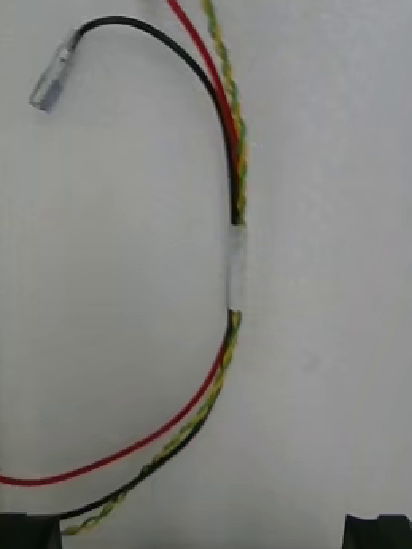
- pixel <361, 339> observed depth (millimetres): 179
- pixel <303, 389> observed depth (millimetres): 184
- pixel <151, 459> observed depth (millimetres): 194
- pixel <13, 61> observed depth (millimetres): 162
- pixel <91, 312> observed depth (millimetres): 181
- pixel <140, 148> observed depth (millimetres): 166
